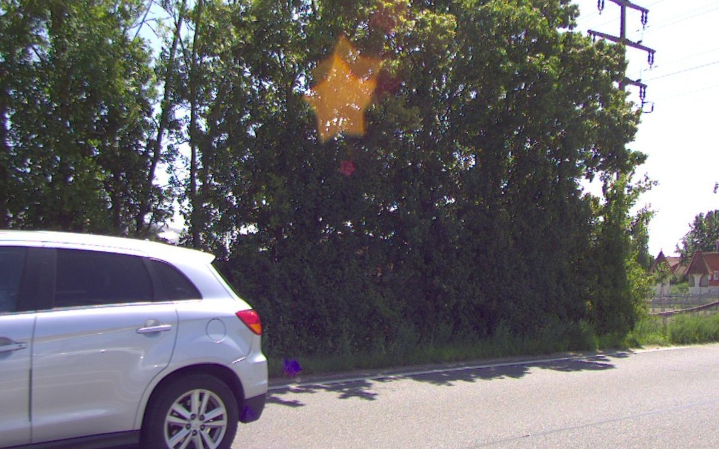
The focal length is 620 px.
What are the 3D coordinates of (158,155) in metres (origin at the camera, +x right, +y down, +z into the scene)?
(-2.99, -0.98, 9.06)

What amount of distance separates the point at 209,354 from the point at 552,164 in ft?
38.5

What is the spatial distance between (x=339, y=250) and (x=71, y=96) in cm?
508

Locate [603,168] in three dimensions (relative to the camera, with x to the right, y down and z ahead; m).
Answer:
(6.47, -1.43, 17.03)

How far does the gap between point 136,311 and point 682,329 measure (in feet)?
45.8

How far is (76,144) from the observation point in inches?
346

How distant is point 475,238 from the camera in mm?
13473

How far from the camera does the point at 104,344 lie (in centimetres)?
369

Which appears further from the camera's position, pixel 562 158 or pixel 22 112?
pixel 562 158

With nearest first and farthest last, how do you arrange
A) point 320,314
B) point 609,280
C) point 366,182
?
point 320,314 → point 366,182 → point 609,280

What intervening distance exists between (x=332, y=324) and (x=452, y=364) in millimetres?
2338

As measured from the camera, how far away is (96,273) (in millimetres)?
4216

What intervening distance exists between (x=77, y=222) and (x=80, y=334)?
5.35 meters

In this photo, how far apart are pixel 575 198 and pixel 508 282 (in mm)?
3599

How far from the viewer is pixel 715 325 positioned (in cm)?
1557

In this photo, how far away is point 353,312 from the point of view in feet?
36.0

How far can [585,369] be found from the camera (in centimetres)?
923

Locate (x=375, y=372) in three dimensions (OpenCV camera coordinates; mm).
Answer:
(205, 1900, 8159)

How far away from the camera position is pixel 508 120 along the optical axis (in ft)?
40.0

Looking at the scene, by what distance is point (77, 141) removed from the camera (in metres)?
9.32

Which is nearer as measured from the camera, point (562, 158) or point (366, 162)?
point (366, 162)

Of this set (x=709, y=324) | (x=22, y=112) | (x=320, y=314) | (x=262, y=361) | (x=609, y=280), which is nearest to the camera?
(x=262, y=361)

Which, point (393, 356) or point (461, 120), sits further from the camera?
point (461, 120)
